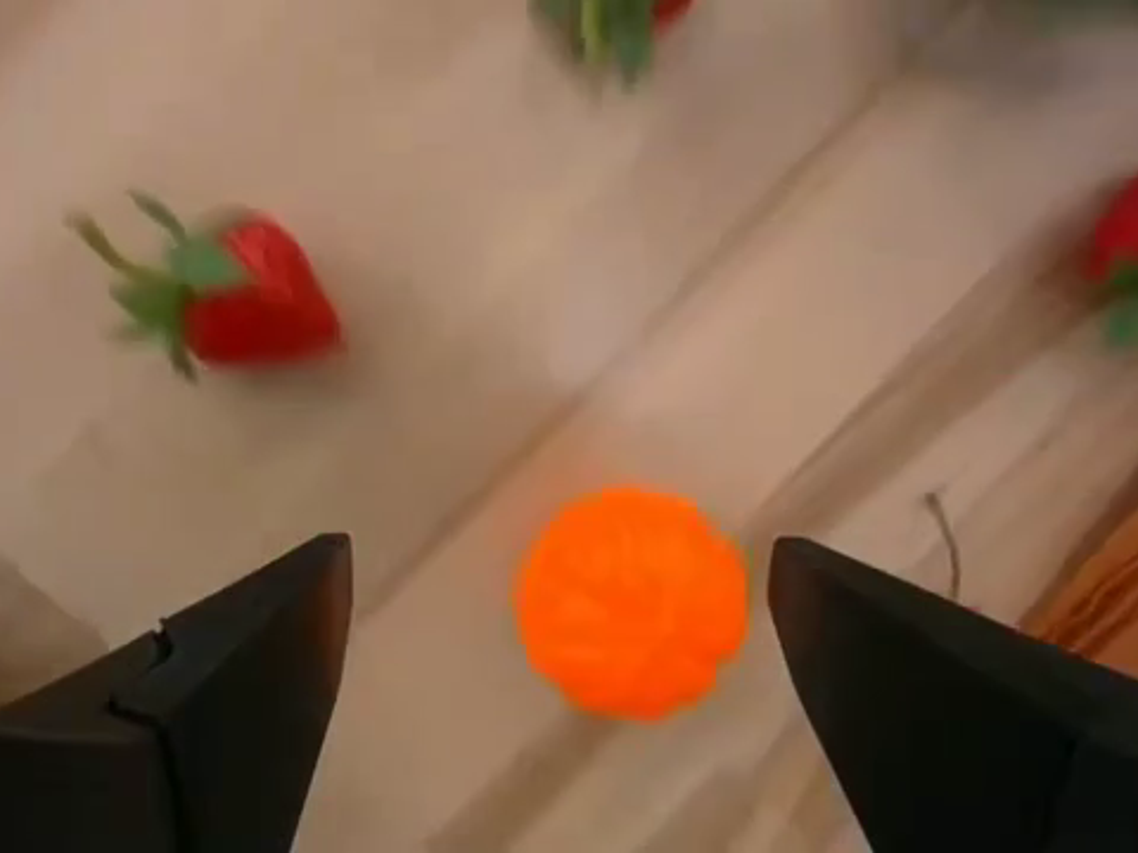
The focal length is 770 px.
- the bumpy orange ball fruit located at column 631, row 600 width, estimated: 0.049 metres
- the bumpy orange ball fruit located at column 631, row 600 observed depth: 0.159 metres
